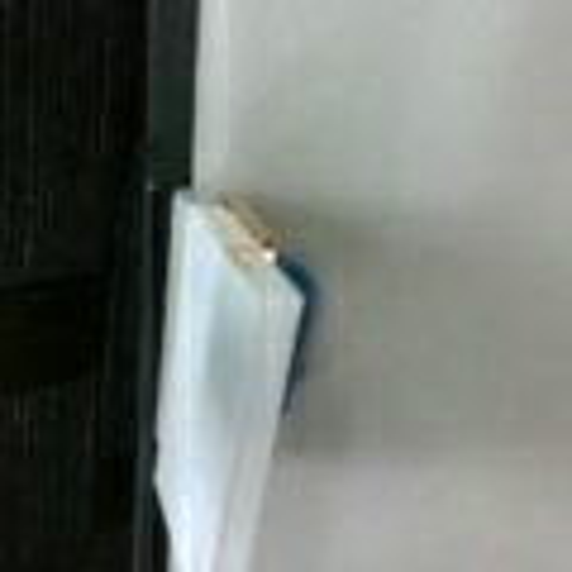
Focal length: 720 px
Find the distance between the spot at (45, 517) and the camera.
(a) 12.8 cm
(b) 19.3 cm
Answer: b
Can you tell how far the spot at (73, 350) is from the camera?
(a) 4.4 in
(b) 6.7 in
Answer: b
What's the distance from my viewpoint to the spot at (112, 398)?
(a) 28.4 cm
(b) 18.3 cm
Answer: b
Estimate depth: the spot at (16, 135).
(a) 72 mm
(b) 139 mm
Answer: b
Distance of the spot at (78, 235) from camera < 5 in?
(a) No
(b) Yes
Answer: a
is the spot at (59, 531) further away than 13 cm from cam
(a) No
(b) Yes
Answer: b
